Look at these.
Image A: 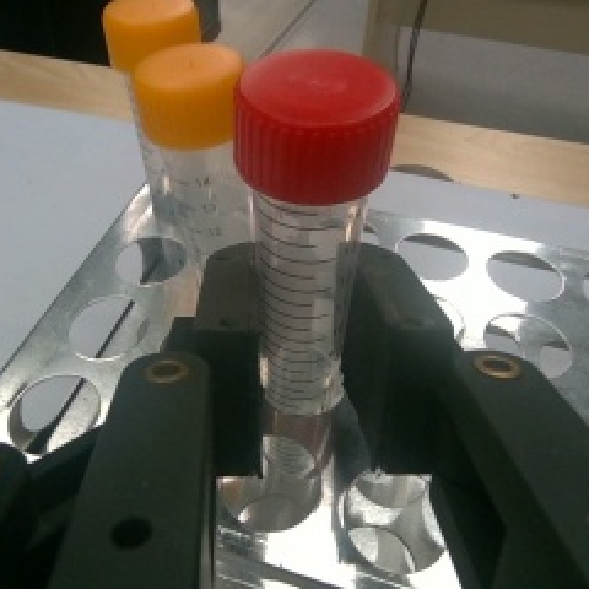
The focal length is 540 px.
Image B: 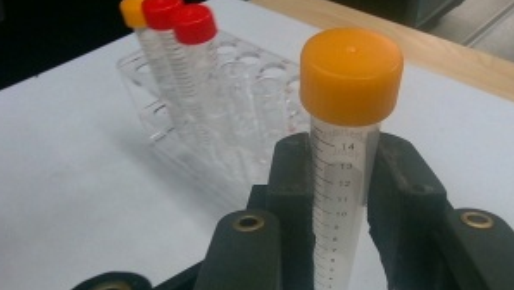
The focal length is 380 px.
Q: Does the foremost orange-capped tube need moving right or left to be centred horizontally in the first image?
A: right
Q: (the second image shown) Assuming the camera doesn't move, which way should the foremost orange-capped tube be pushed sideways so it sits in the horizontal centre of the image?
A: left
